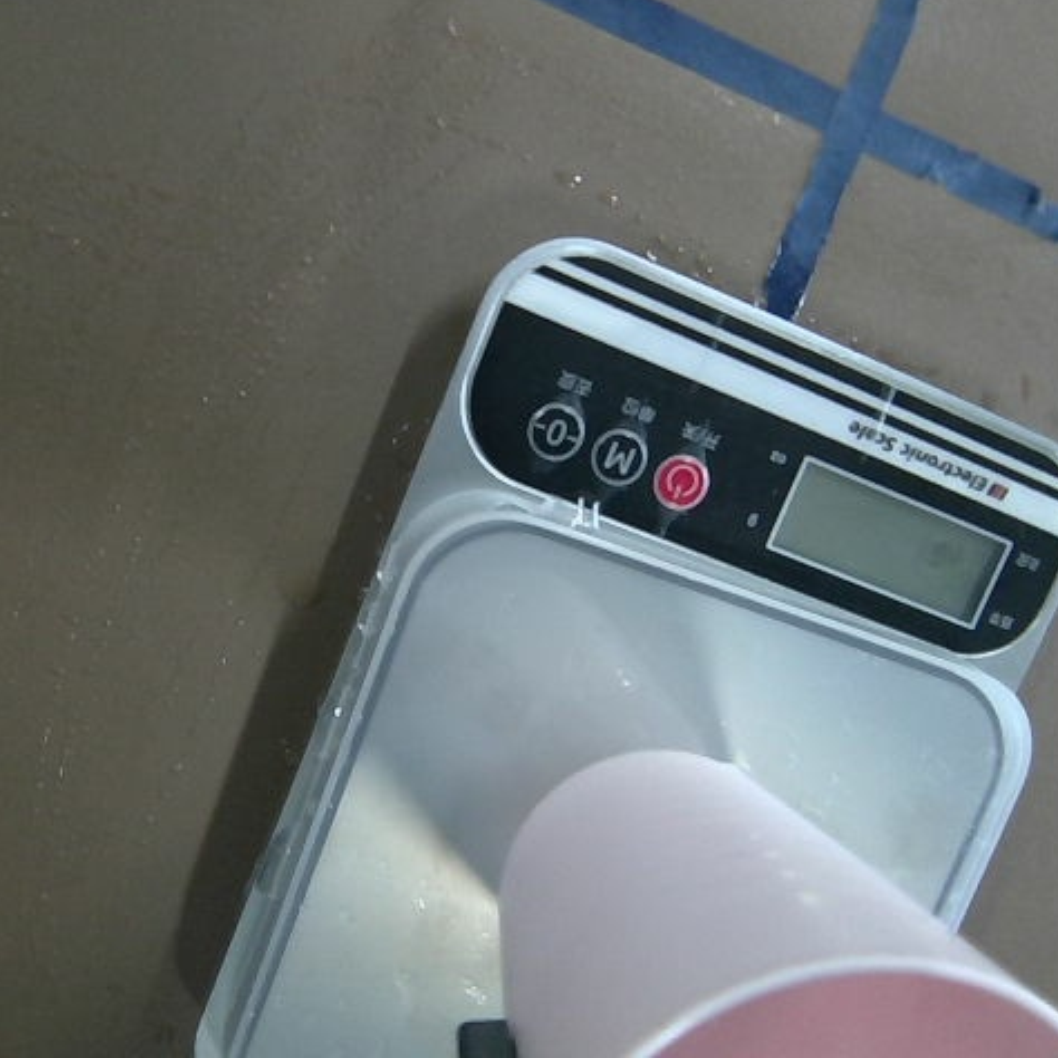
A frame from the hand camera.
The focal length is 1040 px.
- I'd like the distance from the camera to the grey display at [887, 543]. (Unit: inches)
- 9.0 inches
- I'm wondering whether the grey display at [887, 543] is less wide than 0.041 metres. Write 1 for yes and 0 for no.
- 1
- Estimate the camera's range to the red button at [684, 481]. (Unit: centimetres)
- 21.9 centimetres
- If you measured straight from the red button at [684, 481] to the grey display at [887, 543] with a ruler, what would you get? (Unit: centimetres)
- 4.9 centimetres
